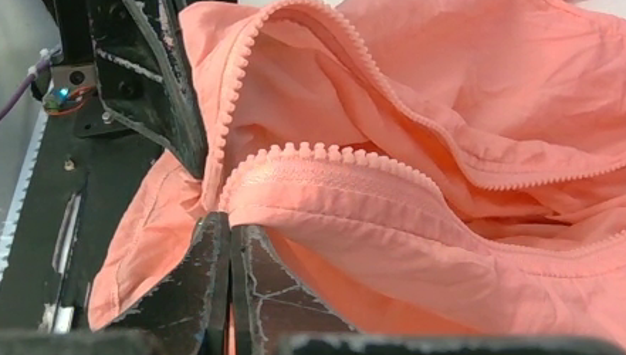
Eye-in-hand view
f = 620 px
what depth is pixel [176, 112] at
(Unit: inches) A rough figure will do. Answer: roughly 8 inches
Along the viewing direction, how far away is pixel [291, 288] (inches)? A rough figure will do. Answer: roughly 4 inches
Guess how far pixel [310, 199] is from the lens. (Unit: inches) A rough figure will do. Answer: roughly 5 inches
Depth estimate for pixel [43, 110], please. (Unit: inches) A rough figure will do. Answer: roughly 21 inches
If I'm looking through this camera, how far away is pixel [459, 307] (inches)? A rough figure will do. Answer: roughly 7 inches
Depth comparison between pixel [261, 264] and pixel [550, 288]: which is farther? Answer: pixel [550, 288]
